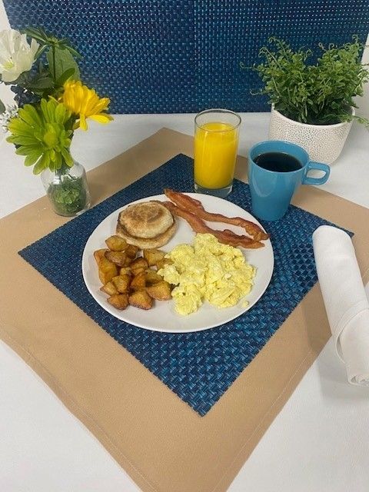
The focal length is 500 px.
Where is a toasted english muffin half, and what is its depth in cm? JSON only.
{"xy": [146, 224], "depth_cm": 71.2}
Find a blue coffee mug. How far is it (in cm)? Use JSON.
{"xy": [279, 181], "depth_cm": 71.3}
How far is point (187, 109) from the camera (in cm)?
104.7
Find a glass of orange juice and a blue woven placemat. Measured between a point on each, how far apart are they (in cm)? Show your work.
Glass of orange juice: pixel (215, 151), depth: about 77.1 cm
Blue woven placemat: pixel (190, 350), depth: about 60.7 cm
Difference in the image plane: about 27.5 cm
Depth difference = 77.1 - 60.7 = 16.4 cm
Total distance = sqrt(difference in the image plane^2 + depth difference^2) = sqrt(27.5^2 + 16.4^2) = 32.0 cm
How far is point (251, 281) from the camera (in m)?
0.656
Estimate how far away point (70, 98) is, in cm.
67.1
